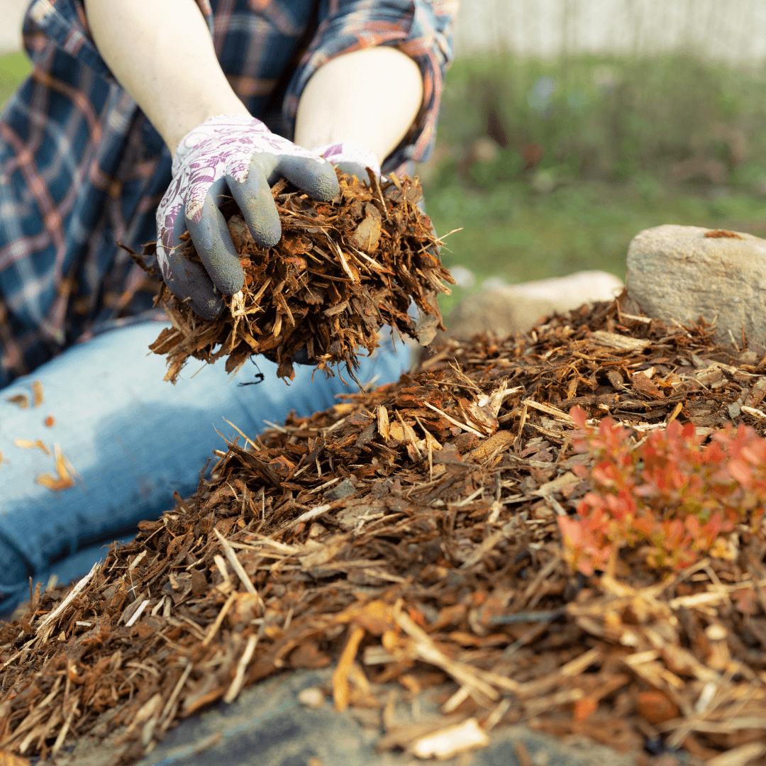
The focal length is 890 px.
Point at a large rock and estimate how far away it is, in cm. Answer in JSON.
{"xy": [528, 303], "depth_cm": 100.8}
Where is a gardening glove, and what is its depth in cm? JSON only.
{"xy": [218, 179], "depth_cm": 57.9}
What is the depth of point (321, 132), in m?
0.724
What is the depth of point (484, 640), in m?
0.437
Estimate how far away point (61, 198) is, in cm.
94.1
